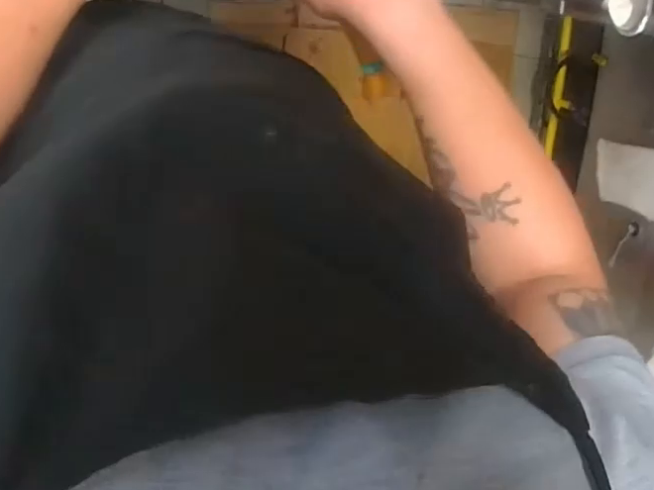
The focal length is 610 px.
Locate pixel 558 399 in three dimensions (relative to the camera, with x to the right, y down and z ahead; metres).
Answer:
(0.097, 0.064, 0.233)

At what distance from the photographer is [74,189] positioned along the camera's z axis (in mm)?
216

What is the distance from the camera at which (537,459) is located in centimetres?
20.9

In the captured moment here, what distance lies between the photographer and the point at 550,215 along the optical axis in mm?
383

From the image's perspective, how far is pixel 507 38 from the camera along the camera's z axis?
158.1cm

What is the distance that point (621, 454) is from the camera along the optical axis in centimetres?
23.6

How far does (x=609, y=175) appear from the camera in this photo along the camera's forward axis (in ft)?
4.43

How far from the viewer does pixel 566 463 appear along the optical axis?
0.21m

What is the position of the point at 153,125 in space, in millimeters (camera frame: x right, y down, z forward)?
(-78, -54, 264)

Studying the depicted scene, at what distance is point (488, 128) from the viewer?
0.38 m

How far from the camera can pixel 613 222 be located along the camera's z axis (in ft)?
4.47
